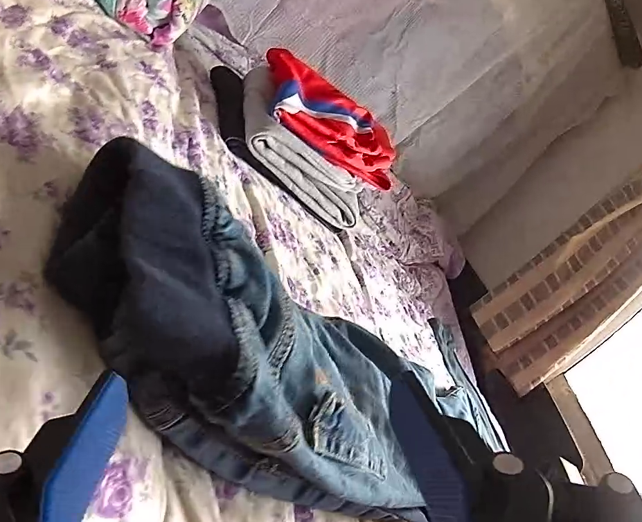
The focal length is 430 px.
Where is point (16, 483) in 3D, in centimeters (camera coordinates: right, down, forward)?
(-5.4, 4.1, 5.5)

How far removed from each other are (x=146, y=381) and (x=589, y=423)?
1.239m

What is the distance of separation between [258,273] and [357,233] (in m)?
0.675

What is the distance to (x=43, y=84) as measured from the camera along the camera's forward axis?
22.0 cm

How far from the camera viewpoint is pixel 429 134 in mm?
1093

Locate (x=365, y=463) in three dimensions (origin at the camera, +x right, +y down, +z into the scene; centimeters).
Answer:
(2.9, 11.5, 22.5)

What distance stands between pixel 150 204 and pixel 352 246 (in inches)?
22.36

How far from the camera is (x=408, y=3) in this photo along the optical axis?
87.9cm

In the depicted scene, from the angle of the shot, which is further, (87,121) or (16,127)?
(87,121)

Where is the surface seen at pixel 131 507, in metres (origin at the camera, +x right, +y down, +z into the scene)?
(-0.065, 0.089, 0.123)

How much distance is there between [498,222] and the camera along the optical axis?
1315 millimetres

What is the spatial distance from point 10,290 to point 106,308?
3.9 cm

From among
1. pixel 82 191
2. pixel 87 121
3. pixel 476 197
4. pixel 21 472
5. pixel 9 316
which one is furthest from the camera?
pixel 476 197

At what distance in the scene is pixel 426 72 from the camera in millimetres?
982

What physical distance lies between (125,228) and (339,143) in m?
0.490

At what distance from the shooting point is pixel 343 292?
51.9 centimetres

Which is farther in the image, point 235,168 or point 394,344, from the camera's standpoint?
point 394,344

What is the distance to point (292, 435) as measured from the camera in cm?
16.9

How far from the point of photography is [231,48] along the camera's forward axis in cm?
81.8

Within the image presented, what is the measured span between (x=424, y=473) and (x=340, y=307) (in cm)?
39.2

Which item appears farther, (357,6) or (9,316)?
(357,6)

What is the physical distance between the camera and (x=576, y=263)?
39.13 inches

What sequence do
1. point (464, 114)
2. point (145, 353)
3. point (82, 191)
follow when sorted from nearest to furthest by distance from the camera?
point (145, 353)
point (82, 191)
point (464, 114)
